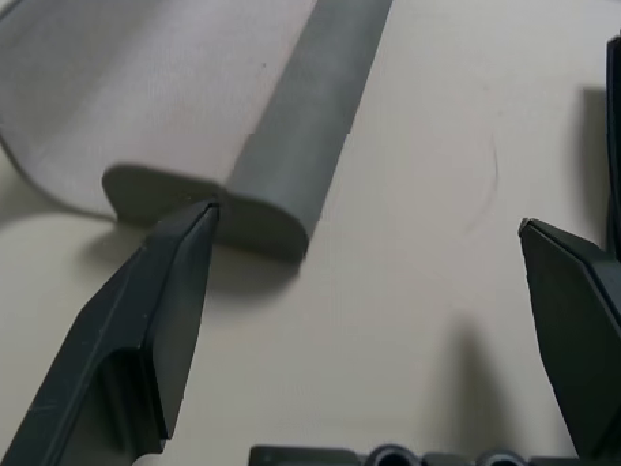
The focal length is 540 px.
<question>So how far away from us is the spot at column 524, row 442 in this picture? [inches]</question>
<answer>5.0 inches.</answer>
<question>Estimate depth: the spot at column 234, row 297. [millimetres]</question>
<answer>150 millimetres.</answer>
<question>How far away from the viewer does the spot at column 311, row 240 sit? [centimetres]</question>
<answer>15.9 centimetres.</answer>
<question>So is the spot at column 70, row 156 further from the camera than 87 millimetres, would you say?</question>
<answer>Yes.</answer>
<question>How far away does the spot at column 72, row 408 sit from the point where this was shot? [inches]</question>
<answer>2.8 inches.</answer>
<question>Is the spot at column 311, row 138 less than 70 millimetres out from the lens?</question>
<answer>No.</answer>
